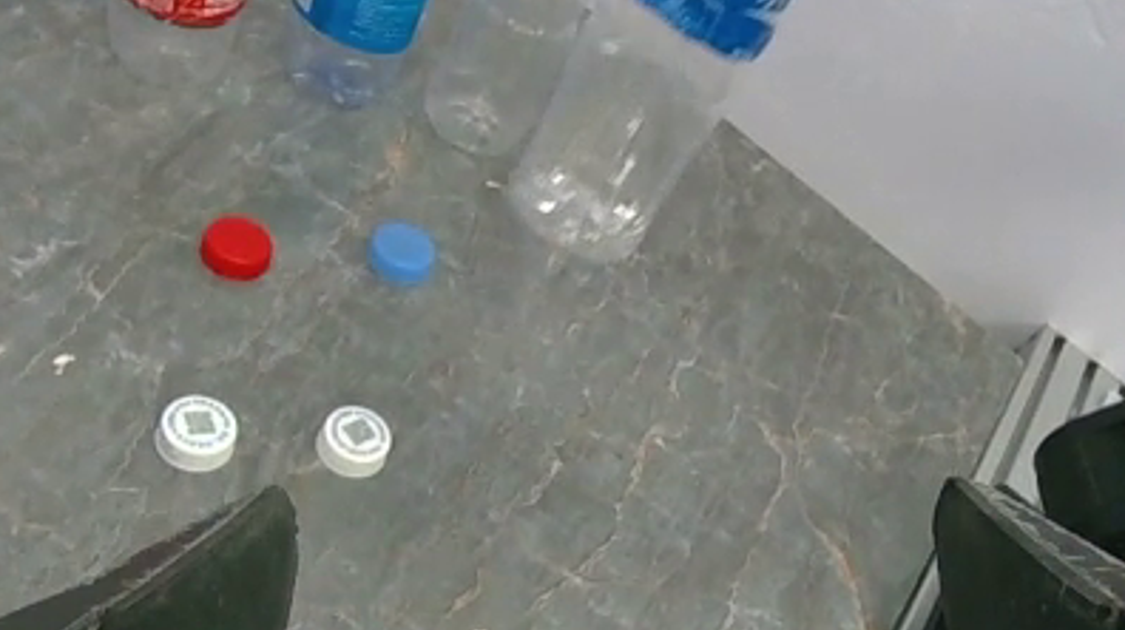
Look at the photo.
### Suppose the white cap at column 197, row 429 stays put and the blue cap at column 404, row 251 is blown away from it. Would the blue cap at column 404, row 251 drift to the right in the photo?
yes

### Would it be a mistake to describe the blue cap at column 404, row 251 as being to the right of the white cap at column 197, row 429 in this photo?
no

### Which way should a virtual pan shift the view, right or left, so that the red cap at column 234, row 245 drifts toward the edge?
right

